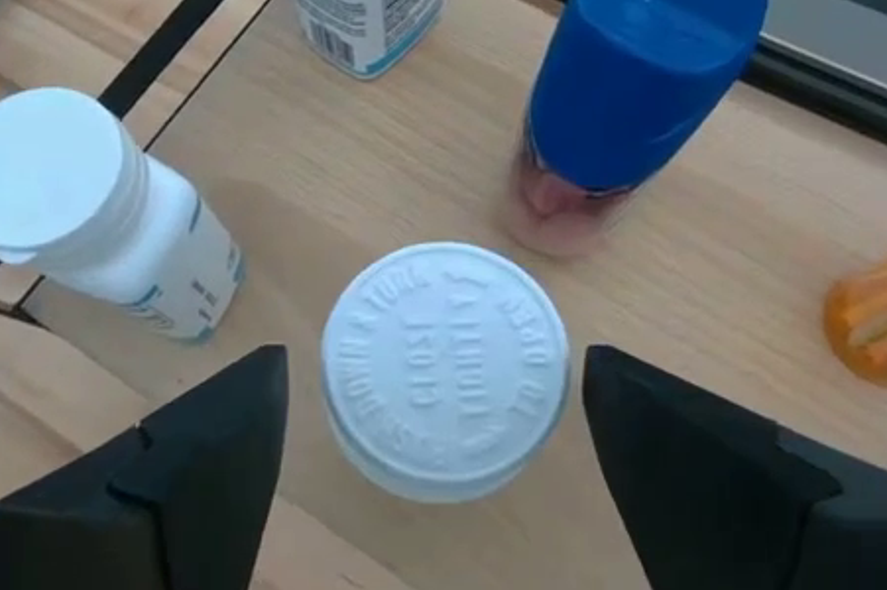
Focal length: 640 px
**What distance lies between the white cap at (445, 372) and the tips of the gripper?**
3 millimetres.

